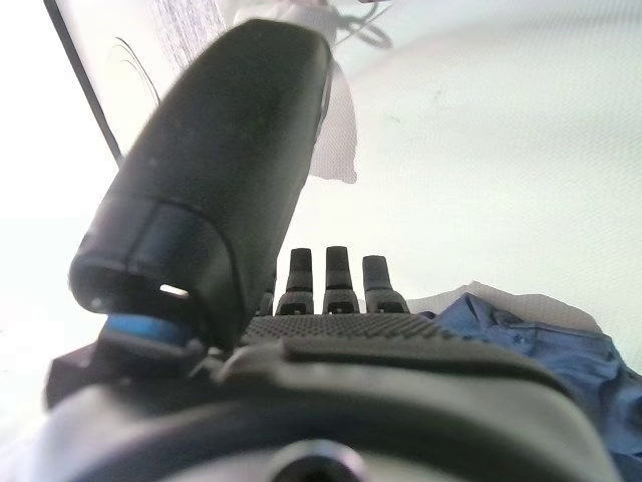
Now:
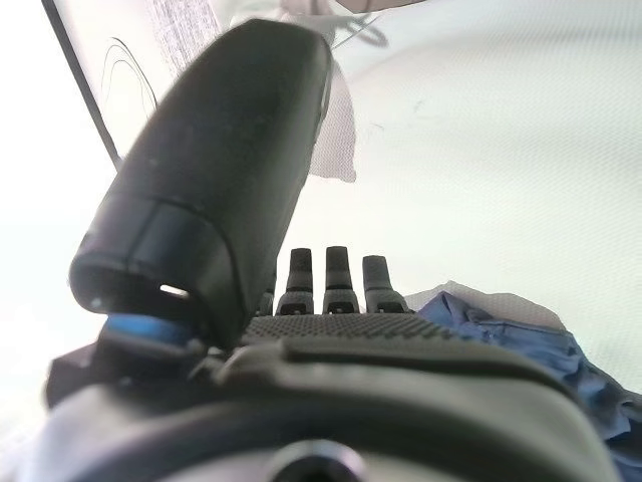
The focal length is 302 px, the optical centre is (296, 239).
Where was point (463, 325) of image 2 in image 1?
[491, 329]
